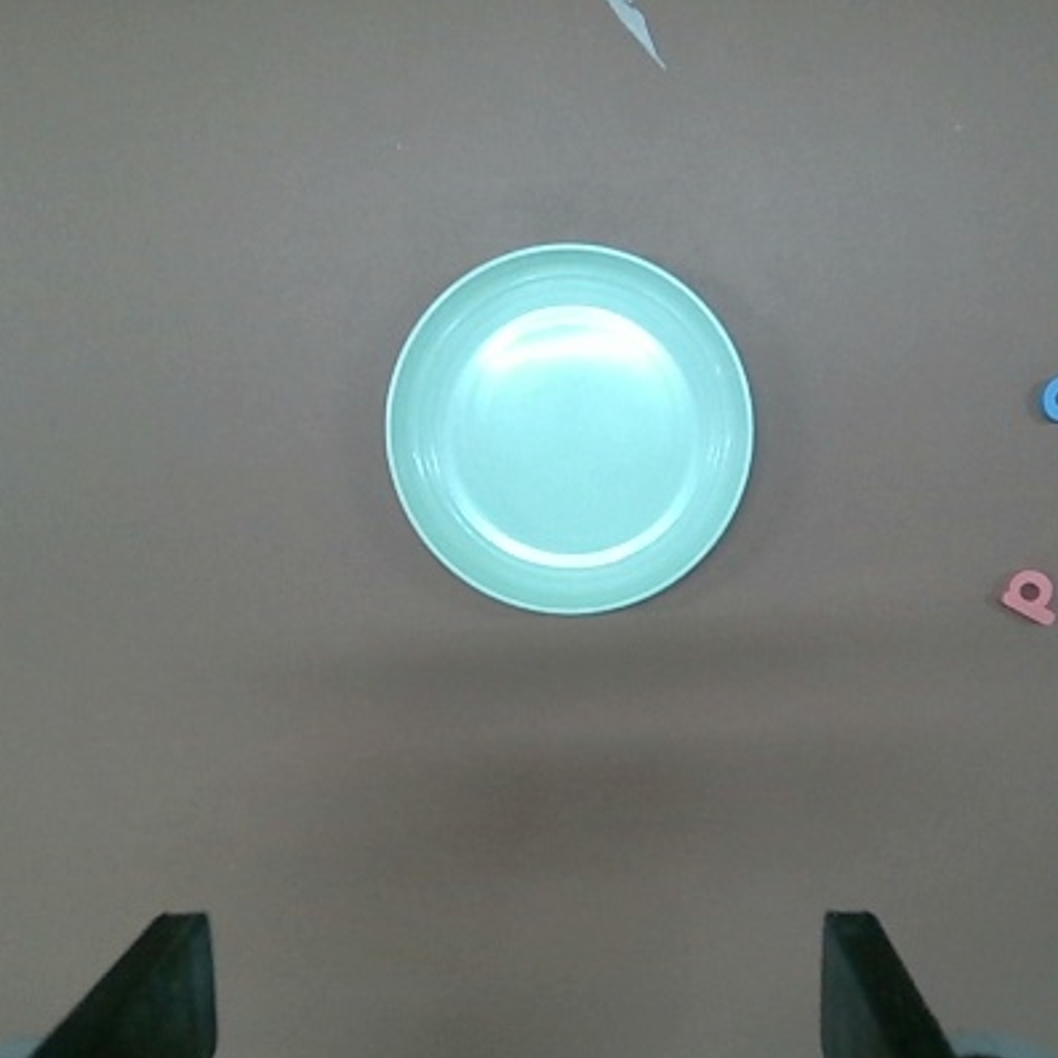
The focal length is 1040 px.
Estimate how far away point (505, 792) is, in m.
0.605
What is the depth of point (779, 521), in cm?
58.2
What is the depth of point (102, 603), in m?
0.599
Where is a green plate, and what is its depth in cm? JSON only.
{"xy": [568, 425], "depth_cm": 57.3}
